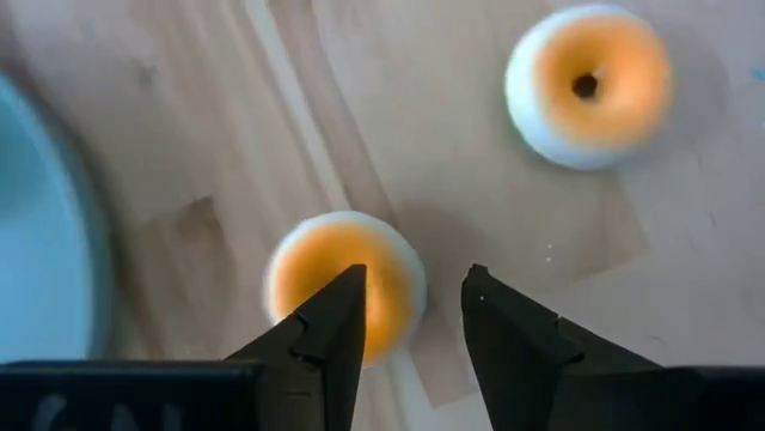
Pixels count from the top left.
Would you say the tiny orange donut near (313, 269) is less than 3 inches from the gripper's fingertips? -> Yes
